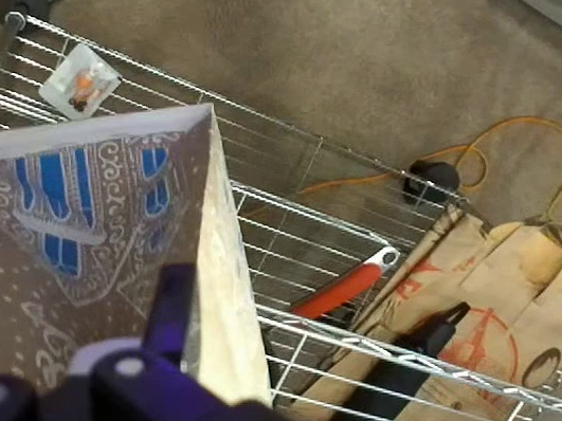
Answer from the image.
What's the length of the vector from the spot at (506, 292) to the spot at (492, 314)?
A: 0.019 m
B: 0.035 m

B: 0.035 m

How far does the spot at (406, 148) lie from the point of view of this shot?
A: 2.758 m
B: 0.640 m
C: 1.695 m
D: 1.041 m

C: 1.695 m

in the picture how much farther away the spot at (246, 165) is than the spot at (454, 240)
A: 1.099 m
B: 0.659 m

B: 0.659 m

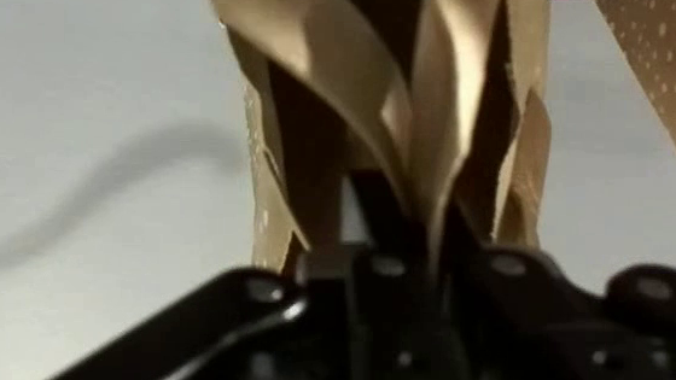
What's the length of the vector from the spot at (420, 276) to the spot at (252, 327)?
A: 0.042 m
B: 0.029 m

B: 0.029 m

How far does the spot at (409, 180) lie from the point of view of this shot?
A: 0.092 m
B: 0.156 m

B: 0.156 m

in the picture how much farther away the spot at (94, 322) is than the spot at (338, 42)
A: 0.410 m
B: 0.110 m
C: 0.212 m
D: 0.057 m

A: 0.410 m

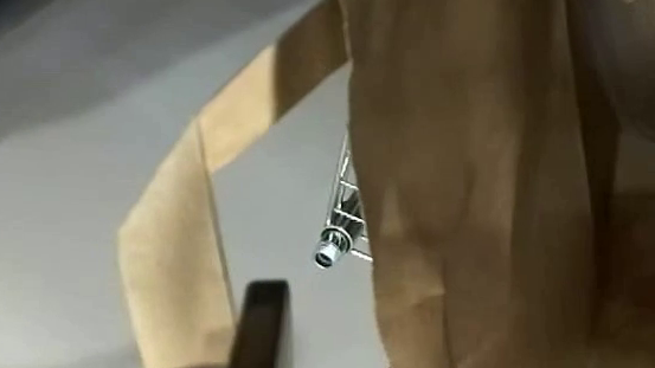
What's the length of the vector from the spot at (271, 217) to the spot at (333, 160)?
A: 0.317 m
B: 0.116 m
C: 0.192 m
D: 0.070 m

B: 0.116 m

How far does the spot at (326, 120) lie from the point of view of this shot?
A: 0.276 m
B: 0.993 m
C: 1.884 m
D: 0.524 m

B: 0.993 m

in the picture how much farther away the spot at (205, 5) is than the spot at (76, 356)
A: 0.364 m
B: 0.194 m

A: 0.364 m

